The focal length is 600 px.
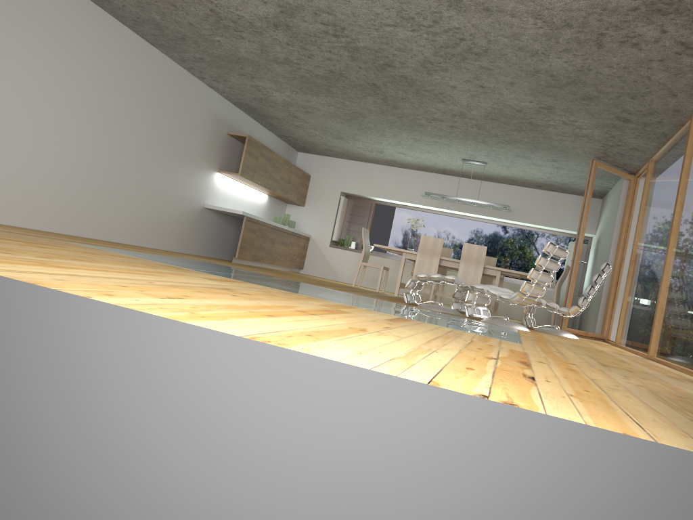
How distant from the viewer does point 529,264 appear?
37.6ft

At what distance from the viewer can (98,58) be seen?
652 cm

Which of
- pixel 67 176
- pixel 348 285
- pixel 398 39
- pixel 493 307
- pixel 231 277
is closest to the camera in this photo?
pixel 231 277

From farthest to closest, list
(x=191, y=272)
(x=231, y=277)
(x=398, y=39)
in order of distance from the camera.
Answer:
(x=398, y=39)
(x=231, y=277)
(x=191, y=272)

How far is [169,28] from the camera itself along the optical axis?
662 centimetres

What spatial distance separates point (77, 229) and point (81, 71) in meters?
1.71

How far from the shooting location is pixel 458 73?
6.14 meters

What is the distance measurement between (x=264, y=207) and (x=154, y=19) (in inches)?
207

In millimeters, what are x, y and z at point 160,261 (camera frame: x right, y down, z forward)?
(-1514, 160, 4873)

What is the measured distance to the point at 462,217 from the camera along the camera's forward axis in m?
11.9

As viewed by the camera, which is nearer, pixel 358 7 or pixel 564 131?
pixel 358 7

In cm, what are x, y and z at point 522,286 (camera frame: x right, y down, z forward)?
(186, 47, 635)

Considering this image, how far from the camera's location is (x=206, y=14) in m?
5.98

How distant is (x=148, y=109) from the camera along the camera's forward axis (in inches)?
296

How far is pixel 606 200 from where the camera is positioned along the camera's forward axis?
838cm

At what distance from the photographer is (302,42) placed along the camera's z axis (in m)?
6.21

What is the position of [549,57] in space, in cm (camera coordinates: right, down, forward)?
(179, -163, 530)

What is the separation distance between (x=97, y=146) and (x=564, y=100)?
513 centimetres

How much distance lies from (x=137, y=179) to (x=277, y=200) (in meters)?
4.51

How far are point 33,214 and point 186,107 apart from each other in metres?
2.89

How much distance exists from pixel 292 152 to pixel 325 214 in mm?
1434

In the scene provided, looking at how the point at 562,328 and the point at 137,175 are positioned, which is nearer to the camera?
the point at 137,175
